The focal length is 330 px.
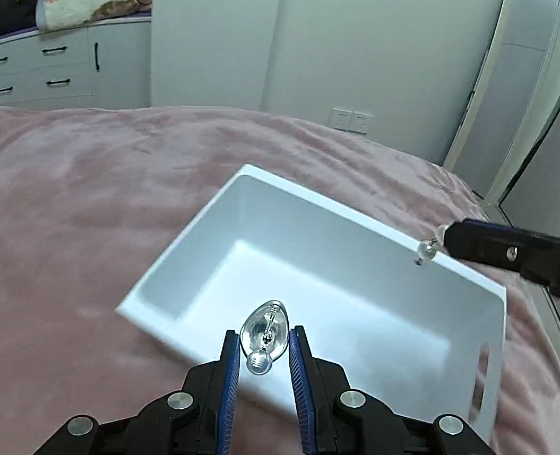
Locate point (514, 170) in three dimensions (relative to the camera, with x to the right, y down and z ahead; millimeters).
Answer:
(1266, -335, 1416)

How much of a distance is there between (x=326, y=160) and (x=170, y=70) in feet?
2.420

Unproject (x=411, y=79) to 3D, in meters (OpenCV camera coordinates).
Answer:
(0.514, -0.583, 1.109)

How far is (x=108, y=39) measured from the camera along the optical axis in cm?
105.7

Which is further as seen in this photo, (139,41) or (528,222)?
(528,222)

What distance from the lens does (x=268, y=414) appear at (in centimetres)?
24.4

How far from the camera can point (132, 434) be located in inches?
2.29

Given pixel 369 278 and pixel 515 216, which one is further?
pixel 515 216

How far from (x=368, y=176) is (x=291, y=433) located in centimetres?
37.8

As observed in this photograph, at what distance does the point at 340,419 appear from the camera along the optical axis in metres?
0.072

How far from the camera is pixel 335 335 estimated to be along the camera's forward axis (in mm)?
313

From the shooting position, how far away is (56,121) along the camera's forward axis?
47.6cm

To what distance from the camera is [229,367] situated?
0.303ft

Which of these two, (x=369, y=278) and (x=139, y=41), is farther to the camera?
(x=139, y=41)

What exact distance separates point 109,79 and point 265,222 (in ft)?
4.286

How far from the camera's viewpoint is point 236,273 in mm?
345

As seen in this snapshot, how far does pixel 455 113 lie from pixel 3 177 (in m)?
1.502
